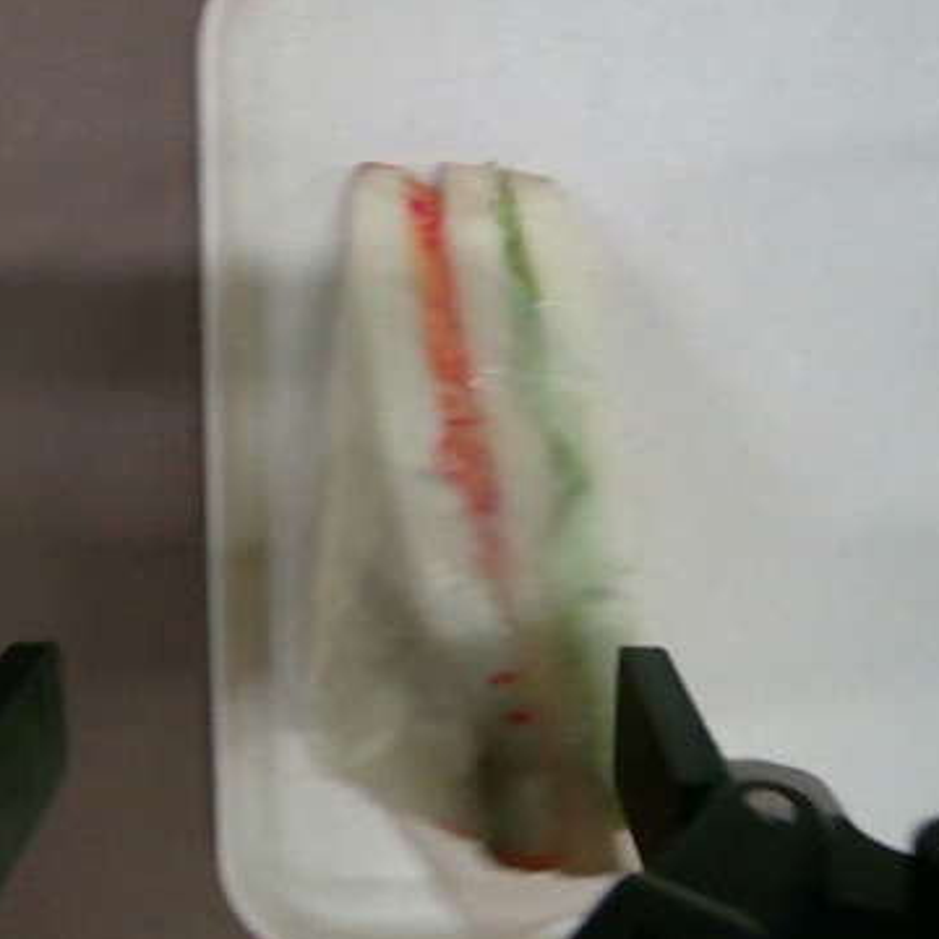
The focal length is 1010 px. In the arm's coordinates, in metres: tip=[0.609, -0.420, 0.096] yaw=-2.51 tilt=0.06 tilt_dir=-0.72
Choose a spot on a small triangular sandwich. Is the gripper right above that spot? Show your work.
Small triangular sandwich: at (468, 515)
Spot straight below the gripper: (359, 600)
Offset right in the image ≈ 0.021 m
Offset up in the image ≈ 0.018 m
Image right, in the arm's axes = (cos(yaw), sin(yaw)) = (cos(-2.51), sin(-2.51)) = (-0.807, -0.590)
Image up, in the arm's axes = (-sin(yaw), cos(yaw)) = (0.590, -0.807)
Move = offset right × image right + offset up × image up = 0.021 × (-0.807, -0.590) + 0.018 × (0.590, -0.807) = (-0.006, -0.027) m
New position = tip + move = (0.609, -0.420) + (-0.006, -0.027) = (0.603, -0.447) m
Distance to move = √((-0.006)² + (-0.027)²) = 0.028 m
Lined up (within 0.02 m)? 0.028 ≥ 0.02, so no
